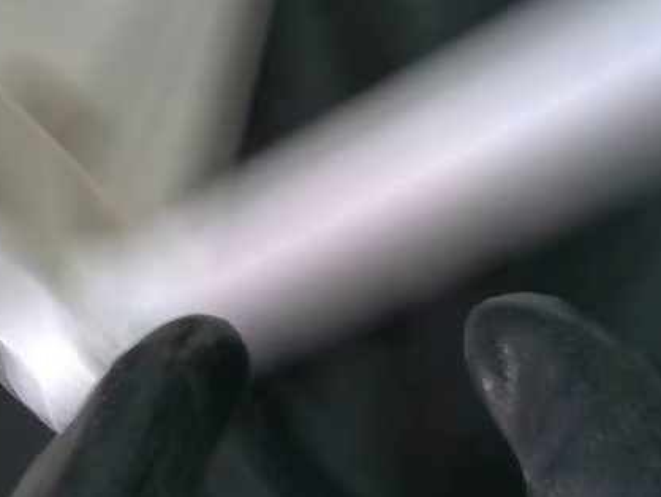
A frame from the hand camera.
Operator: Which one's nearer, the spot at pixel column 478, row 374 or the spot at pixel column 576, row 380?
Robot: Pretty sure it's the spot at pixel column 576, row 380.
Operator: 2.6 cm — is the spot at pixel column 127, row 485 closer than that to the camera?
Robot: No
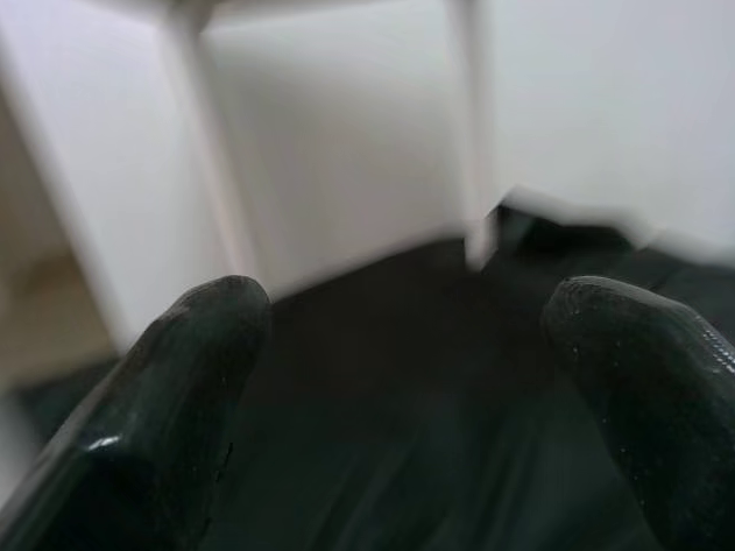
Operator: Which one's nearer, the spot at pixel column 690, row 41 or the spot at pixel column 261, row 323?
Robot: Pretty sure it's the spot at pixel column 261, row 323.
Operator: 20 cm — is the spot at pixel column 631, row 444 closer than that to the camera?
Robot: Yes
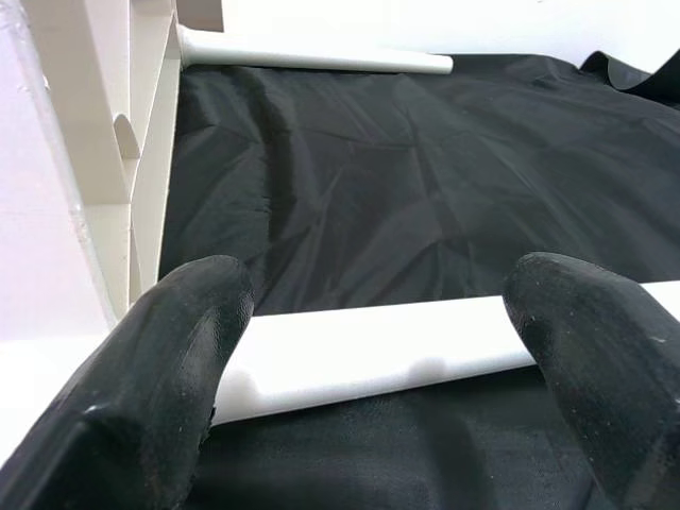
Operator: Which one's nearer, the spot at pixel column 532, row 233 or the spot at pixel column 371, row 360?
Robot: Pretty sure it's the spot at pixel column 371, row 360.
Operator: 3 cm — is the spot at pixel column 558, row 308 closer than that to the camera?
Robot: No
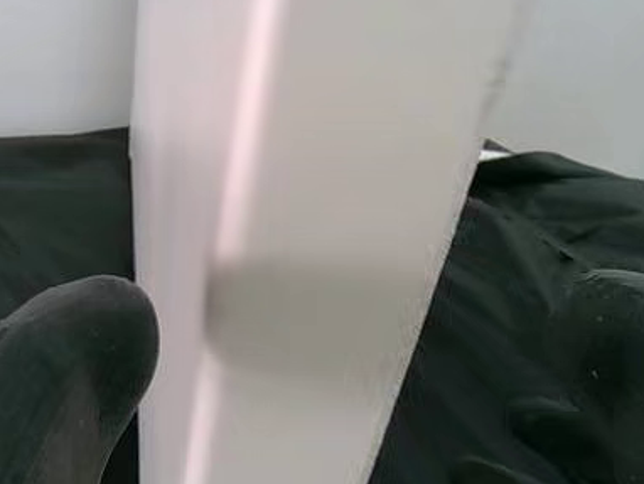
Operator: Which one's nearer, the spot at pixel column 299, row 0 or the spot at pixel column 270, row 381?
Robot: Pretty sure it's the spot at pixel column 299, row 0.
Operator: 7 cm — is the spot at pixel column 191, row 427 closer than that to the camera?
Robot: No
